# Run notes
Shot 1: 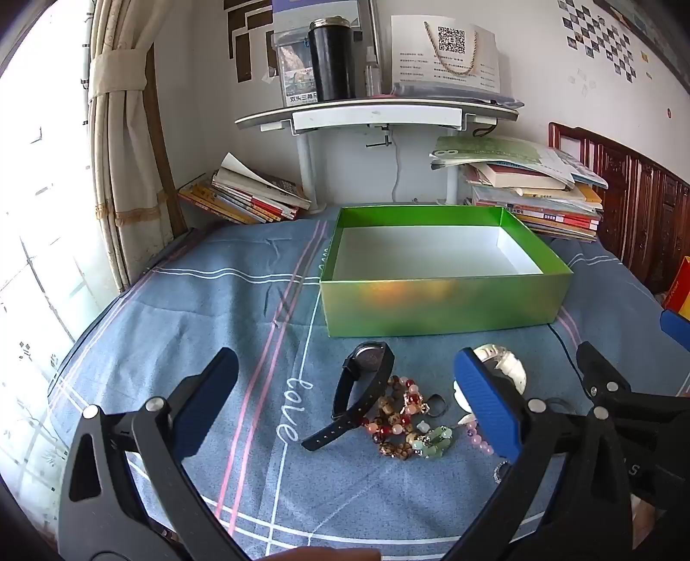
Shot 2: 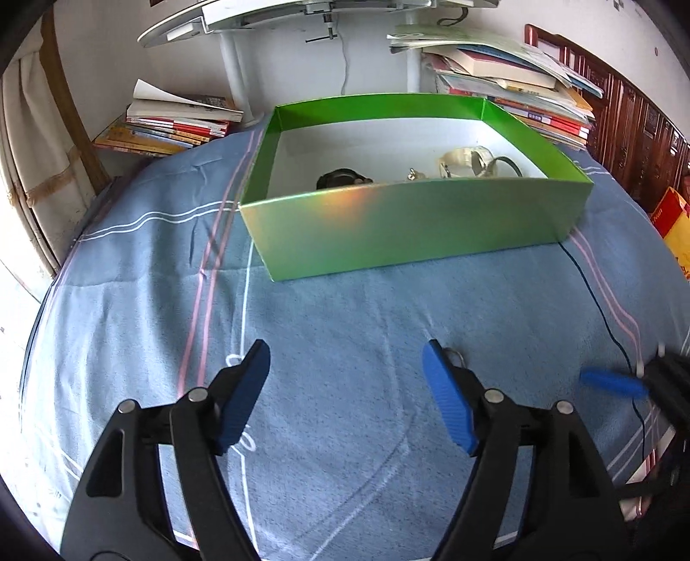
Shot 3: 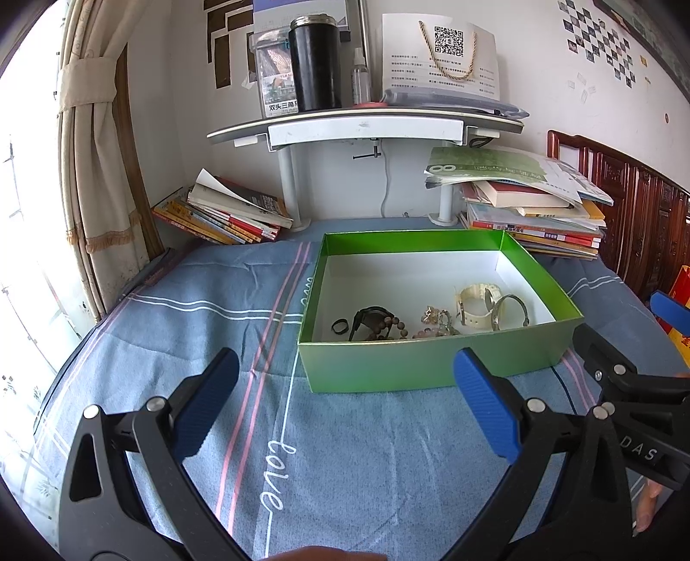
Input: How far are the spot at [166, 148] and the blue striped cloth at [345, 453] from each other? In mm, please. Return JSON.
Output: {"value_mm": 712}
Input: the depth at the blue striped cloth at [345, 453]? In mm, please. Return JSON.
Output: {"value_mm": 185}
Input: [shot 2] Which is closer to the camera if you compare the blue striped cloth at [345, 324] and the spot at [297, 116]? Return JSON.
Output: {"value": "blue striped cloth at [345, 324]"}
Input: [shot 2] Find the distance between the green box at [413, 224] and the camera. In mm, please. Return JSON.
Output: {"value_mm": 163}
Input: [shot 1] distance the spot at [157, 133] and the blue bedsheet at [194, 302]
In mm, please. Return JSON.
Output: {"value_mm": 411}
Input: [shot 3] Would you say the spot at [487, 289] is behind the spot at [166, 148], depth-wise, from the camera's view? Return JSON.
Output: {"value": false}
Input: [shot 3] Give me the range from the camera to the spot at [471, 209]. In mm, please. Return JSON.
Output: {"value_mm": 407}
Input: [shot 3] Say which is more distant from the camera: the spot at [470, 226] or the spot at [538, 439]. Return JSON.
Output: {"value": "spot at [470, 226]"}
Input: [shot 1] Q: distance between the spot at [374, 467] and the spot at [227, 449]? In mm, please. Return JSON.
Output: {"value_mm": 122}
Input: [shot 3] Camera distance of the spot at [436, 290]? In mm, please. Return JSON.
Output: {"value_mm": 360}
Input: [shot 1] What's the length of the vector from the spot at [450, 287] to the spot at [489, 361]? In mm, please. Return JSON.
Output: {"value_mm": 77}
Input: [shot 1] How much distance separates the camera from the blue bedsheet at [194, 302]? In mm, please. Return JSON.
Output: {"value_mm": 353}
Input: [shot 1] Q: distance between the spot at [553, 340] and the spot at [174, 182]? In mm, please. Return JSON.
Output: {"value_mm": 775}
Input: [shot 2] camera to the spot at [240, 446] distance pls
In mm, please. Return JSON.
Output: {"value_mm": 125}
